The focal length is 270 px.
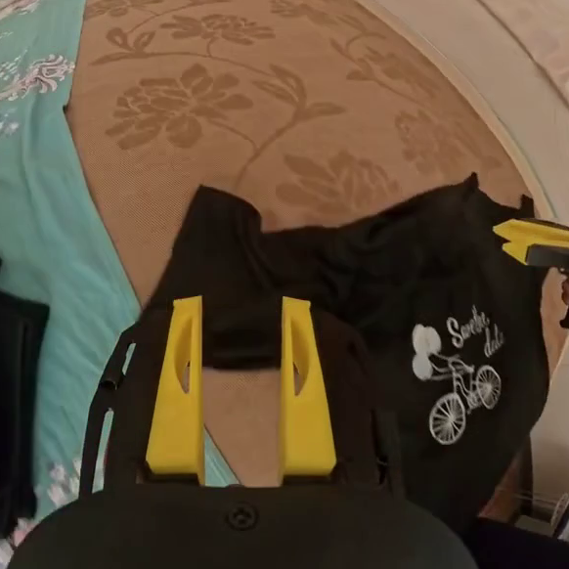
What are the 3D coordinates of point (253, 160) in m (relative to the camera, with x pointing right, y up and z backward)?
(-0.033, 0.142, -0.298)

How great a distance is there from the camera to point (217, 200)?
0.265m

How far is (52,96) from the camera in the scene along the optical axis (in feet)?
0.760

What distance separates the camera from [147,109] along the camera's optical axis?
27.6cm

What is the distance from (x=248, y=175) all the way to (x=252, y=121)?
0.088 m

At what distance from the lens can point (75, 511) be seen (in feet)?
0.113

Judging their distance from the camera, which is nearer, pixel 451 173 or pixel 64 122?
pixel 64 122

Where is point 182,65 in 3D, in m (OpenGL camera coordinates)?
(-0.138, 0.327, -0.313)

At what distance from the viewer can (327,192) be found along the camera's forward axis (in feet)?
1.040

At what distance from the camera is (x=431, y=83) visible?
0.517 m

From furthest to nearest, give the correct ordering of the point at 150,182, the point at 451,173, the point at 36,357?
the point at 451,173
the point at 150,182
the point at 36,357

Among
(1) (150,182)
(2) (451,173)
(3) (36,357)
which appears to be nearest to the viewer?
(3) (36,357)

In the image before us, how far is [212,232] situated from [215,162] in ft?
0.296

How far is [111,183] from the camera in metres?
0.240

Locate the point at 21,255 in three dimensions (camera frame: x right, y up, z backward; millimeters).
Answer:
(-253, 33, -187)

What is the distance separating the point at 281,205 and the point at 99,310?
211mm

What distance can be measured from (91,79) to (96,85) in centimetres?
2.1

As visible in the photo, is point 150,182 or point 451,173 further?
point 451,173

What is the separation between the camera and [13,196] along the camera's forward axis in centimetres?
19.2

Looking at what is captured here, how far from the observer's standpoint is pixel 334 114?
0.362 meters

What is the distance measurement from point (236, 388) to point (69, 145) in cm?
32.1

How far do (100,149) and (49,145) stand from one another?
6.5 centimetres

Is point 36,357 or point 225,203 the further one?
point 225,203
